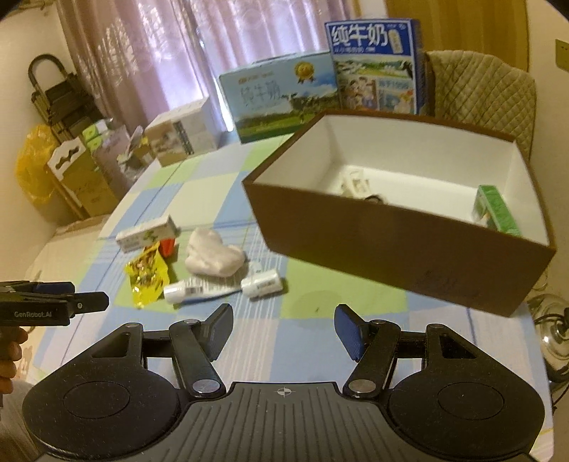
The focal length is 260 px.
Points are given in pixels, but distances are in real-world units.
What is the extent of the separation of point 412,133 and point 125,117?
193.4 cm

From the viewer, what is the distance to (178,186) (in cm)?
60.4

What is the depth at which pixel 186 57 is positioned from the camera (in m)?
1.246

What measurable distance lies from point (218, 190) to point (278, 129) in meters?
0.249

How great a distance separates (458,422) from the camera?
3.8cm

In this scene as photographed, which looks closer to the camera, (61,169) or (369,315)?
(369,315)

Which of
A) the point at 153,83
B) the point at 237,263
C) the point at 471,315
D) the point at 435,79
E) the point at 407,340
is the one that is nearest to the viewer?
the point at 407,340

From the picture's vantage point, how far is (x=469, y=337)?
8.85 inches

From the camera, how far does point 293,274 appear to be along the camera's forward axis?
34.8 centimetres

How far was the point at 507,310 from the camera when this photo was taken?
0.213m

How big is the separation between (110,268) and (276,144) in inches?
18.82

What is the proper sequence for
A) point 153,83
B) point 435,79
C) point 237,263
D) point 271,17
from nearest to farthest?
point 237,263
point 435,79
point 271,17
point 153,83

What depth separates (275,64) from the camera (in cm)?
52.0

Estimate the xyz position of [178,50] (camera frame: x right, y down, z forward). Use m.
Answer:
(-0.638, -1.186, 1.201)

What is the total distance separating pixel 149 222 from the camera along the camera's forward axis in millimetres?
458

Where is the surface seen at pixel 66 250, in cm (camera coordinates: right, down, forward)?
(-119.8, 2.8, 111.0)

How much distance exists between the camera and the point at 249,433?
43 millimetres

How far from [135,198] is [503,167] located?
2.670 feet

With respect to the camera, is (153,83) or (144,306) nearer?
(144,306)

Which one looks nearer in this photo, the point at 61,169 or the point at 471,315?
the point at 471,315

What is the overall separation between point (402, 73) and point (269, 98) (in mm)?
329

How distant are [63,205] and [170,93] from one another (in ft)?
3.264

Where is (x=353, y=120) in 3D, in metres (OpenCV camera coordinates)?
(0.121, -0.218, 0.416)
